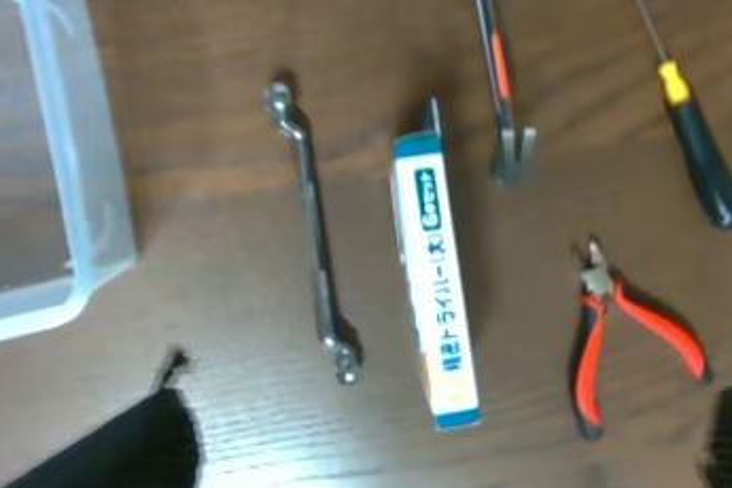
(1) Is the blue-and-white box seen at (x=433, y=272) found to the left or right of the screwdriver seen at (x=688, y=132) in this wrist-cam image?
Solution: left
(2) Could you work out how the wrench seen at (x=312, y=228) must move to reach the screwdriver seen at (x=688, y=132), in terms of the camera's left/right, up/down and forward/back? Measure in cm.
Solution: 20.8cm right, 5.3cm up, 1.4cm forward
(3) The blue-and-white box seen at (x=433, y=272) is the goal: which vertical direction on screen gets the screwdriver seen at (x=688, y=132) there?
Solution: down
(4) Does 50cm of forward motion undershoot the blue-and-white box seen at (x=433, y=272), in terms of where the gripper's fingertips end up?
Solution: nope
